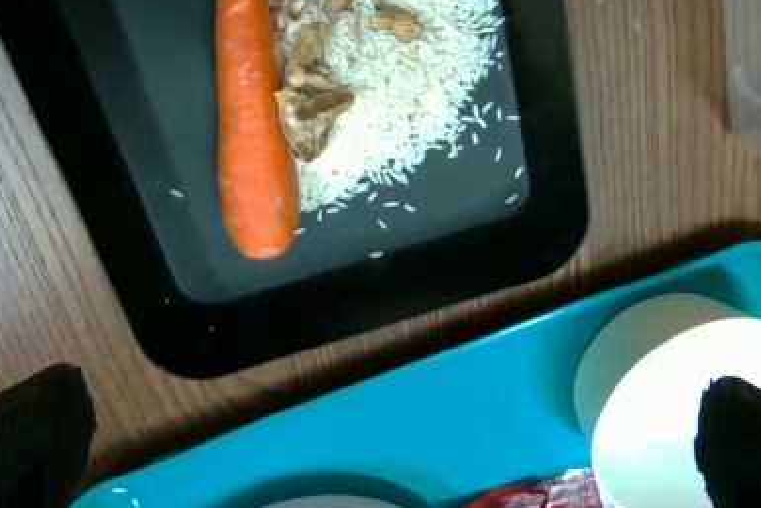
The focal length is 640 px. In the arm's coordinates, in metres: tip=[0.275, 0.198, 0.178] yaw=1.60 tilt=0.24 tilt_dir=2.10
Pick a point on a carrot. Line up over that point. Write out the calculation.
Carrot: at (254, 85)
Spot straight below the gripper: (305, 125)
Gap right in the image ≈ -0.018 m
Gap up in the image ≈ 0.016 m
Image right, in the arm's axes = (cos(yaw), sin(yaw)) = (cos(1.60), sin(1.60)) = (-0.029, 1.000)
Image up, in the arm's axes = (-sin(yaw), cos(yaw)) = (-1.000, -0.029)
Move = gap right × image right + gap up × image up = -0.018 × (-0.029, 1.000) + 0.016 × (-1.000, -0.029) = (-0.015, -0.018) m
Goal = tip + move = (0.275, 0.198) + (-0.015, -0.018) = (0.260, 0.180) m
Length of the move = √((-0.015)² + (-0.018)²) = 0.023 m
Lined up before the move (within 0.02 m)? 0.023 ≥ 0.02, so no
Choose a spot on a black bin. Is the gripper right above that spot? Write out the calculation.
Black bin: at (140, 213)
Spot straight below the gripper: (305, 125)
Gap right in the image ≈ -0.067 m
Gap up in the image ≈ -0.040 m
Image right, in the arm's axes = (cos(yaw), sin(yaw)) = (cos(1.60), sin(1.60)) = (-0.029, 1.000)
Image up, in the arm's axes = (-sin(yaw), cos(yaw)) = (-1.000, -0.029)
Move = gap right × image right + gap up × image up = -0.067 × (-0.029, 1.000) + (-0.040) × (-1.000, -0.029) = (0.042, -0.066) m
Goal = tip + move = (0.275, 0.198) + (0.042, -0.066) = (0.317, 0.132) m
Length of the move = √(0.042² + (-0.066)²) = 0.078 m
Lined up (within 0.02 m)? 0.078 ≥ 0.02, so no
